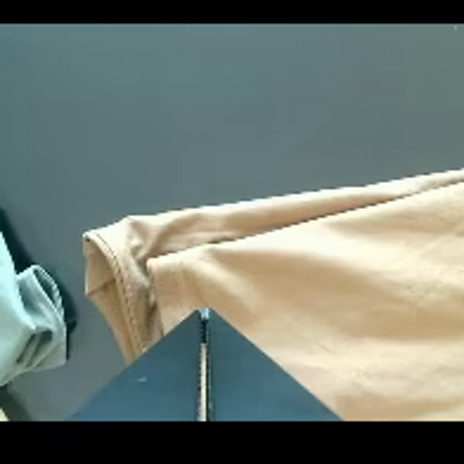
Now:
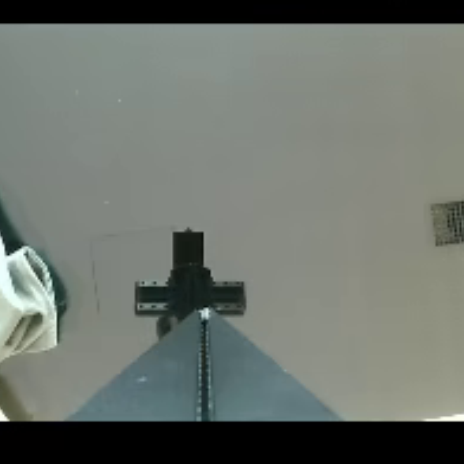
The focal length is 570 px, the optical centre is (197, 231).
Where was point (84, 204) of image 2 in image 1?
[91, 222]
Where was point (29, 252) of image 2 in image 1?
[38, 270]
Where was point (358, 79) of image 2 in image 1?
[358, 93]
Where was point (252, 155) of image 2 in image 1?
[255, 169]
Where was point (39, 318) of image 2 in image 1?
[48, 335]
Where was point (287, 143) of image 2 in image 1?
[290, 157]
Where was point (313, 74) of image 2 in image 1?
[313, 89]
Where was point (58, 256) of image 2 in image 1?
[66, 274]
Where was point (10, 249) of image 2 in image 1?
[20, 268]
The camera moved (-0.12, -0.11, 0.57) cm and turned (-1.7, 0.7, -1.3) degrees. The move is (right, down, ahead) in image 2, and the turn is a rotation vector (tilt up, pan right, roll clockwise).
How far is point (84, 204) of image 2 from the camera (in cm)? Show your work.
In image 1: (91, 222)
Lens distortion: small
With the camera's turn undone = (91, 222) rotated by (1.7, -0.7, 1.3) degrees = (84, 203)
Disparity in y = 203 − 204 = -1 px, too small to triangulate
Estimated depth ≈ 40.8 cm
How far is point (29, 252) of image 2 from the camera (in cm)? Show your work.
In image 1: (38, 270)
Lens distortion: small
With the camera's turn undone = (38, 270) rotated by (1.7, -0.7, 1.3) degrees = (30, 249)
Disparity in y = 249 − 252 = -3 px, too small to triangulate
Estimated depth ≈ 39.2 cm
